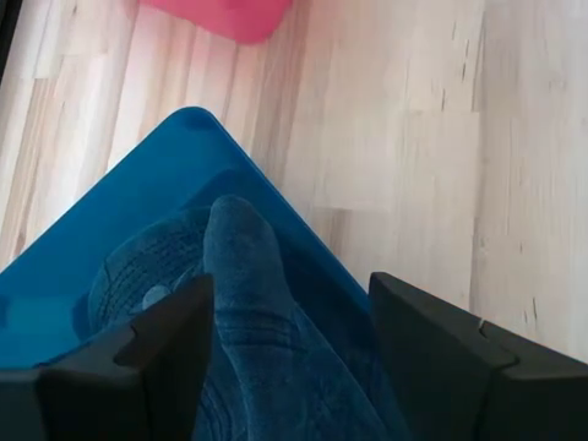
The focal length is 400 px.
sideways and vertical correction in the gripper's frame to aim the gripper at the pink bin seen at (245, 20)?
Left by 1.9 cm and up by 9.3 cm.

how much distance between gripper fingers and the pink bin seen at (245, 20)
Approximately 21.8 cm.

